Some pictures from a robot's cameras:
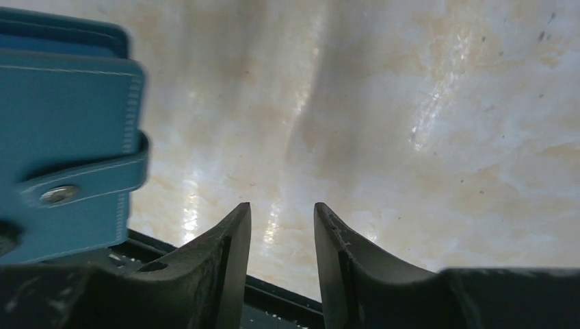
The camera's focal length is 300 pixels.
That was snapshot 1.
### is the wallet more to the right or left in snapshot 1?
Left.

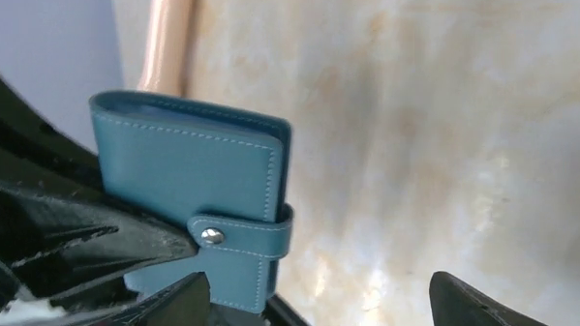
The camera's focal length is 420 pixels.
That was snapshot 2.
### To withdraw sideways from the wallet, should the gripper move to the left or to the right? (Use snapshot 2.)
Right.

